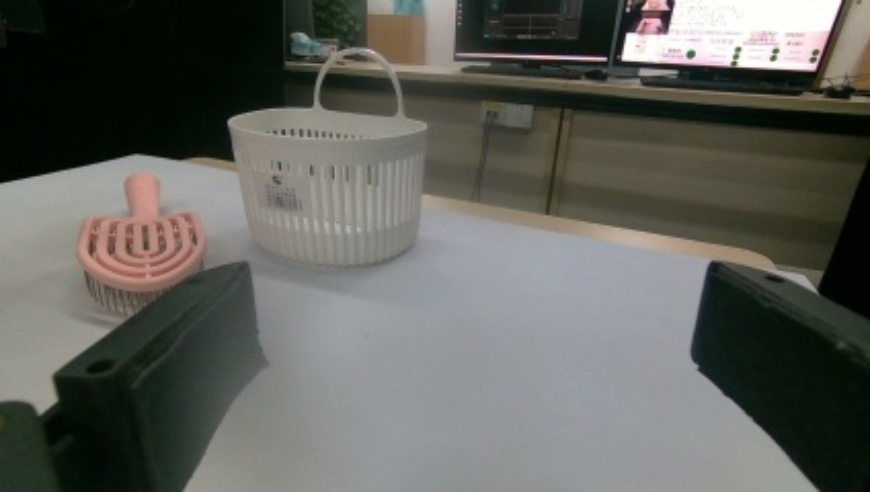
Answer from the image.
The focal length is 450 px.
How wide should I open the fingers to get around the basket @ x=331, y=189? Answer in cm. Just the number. 14.3
